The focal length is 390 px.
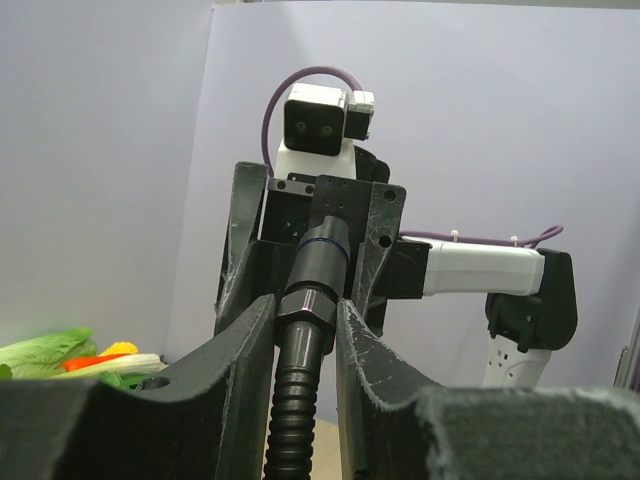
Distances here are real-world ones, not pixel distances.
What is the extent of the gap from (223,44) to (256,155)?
29.2 centimetres

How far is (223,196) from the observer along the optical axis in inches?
38.73

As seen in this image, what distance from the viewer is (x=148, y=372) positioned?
28.43 inches

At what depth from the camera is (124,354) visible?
0.76 meters

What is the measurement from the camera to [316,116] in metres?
0.26

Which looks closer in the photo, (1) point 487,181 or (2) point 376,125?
(1) point 487,181

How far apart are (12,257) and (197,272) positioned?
428mm

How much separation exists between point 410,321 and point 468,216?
0.838 ft

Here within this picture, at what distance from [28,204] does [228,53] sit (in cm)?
57.1

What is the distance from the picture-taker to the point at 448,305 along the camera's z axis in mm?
825

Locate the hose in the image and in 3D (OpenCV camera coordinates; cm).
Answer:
(297, 401), at (-0.9, 4.7, 11.6)

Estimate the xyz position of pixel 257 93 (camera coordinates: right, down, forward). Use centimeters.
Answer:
(-16.6, -36.1, 93.7)

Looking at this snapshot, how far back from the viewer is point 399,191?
254 mm

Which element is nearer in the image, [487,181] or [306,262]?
[306,262]

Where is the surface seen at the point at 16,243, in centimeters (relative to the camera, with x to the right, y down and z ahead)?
(-51.2, 0.1, 63.6)

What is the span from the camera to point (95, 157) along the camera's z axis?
74.7 centimetres

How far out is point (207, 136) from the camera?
0.99 metres

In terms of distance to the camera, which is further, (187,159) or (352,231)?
(187,159)
